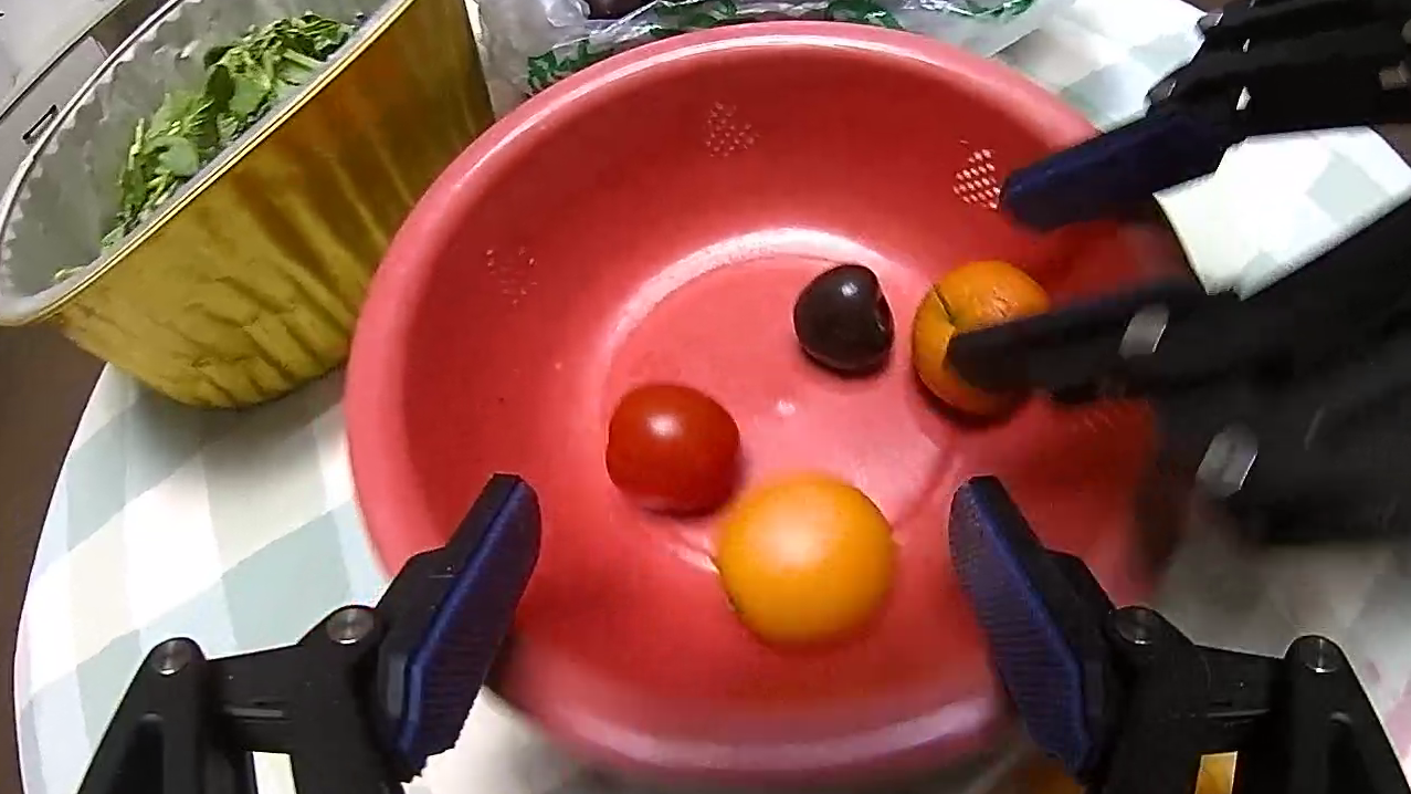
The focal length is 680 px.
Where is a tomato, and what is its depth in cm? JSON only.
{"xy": [672, 447], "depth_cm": 15.6}
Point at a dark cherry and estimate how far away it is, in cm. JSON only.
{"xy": [843, 319], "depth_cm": 17.9}
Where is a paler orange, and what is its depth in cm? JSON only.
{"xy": [807, 557], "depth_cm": 12.9}
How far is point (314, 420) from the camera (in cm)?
20.1
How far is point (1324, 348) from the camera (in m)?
0.064
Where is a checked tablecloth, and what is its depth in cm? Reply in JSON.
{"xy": [211, 552], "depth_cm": 17.3}
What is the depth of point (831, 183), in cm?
21.4
